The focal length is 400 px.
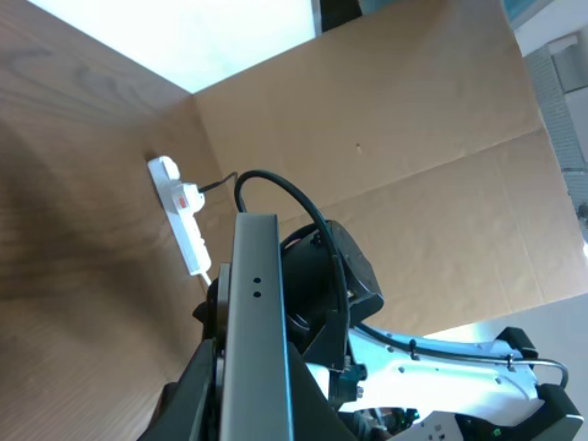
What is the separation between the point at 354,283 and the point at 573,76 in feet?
10.878

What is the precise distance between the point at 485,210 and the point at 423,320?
1.026ft

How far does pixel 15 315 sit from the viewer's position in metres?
0.307

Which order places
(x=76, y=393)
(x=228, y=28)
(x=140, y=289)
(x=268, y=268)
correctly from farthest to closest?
(x=228, y=28) > (x=140, y=289) > (x=76, y=393) > (x=268, y=268)

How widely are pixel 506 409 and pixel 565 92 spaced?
318.5 cm

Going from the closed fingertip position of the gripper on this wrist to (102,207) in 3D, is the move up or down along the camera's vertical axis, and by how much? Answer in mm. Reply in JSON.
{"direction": "up", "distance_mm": 50}

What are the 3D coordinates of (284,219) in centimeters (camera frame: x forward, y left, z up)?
(104.9, 2.7, 0.2)

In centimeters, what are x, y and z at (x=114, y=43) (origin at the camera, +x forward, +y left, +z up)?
(67.0, 31.5, 31.0)

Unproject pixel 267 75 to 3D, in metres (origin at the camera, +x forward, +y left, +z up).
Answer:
(1.036, 0.071, 0.379)

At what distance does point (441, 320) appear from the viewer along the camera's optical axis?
103.2 centimetres

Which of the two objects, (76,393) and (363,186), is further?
(363,186)

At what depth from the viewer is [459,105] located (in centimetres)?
98.9

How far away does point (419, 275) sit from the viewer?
103.5cm

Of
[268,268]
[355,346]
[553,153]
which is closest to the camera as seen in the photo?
[268,268]

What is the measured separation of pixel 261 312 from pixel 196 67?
937 mm

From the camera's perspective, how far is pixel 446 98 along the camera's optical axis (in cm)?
99.1

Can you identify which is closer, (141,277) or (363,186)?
(141,277)

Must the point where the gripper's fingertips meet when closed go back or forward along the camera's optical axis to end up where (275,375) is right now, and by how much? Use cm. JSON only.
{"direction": "back", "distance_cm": 2.1}

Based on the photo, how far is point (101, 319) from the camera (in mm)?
411

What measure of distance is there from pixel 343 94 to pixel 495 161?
1.307ft

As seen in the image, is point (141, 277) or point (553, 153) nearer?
point (141, 277)

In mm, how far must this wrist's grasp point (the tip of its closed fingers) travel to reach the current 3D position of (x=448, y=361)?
305

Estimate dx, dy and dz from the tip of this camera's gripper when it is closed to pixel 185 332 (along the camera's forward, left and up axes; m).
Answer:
(0.494, 0.155, -0.135)

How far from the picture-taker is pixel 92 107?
0.545m

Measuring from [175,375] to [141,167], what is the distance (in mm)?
329

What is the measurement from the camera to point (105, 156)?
0.537 metres

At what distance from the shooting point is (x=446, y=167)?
3.308ft
